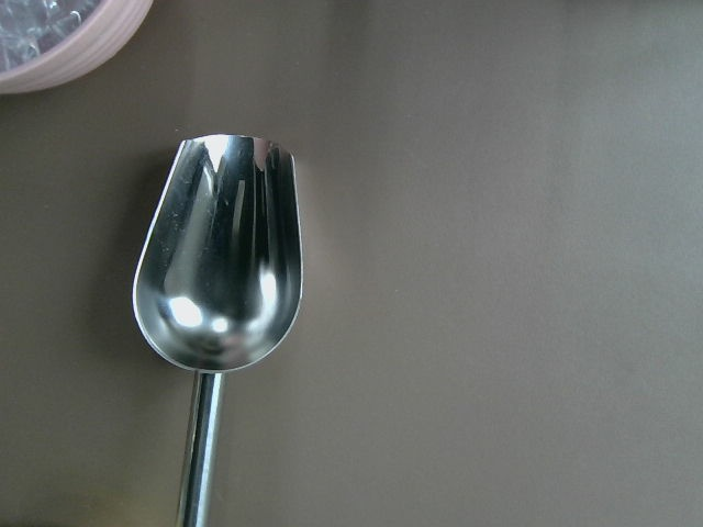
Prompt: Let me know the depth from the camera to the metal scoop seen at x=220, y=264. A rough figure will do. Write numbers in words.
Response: Twelve inches.

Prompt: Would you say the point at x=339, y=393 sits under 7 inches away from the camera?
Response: No.

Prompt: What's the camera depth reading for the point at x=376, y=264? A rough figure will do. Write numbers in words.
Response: Thirteen inches.

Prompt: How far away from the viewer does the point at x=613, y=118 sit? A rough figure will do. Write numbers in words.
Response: Thirteen inches.

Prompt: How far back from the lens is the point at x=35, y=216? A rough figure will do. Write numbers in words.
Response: Thirteen inches.

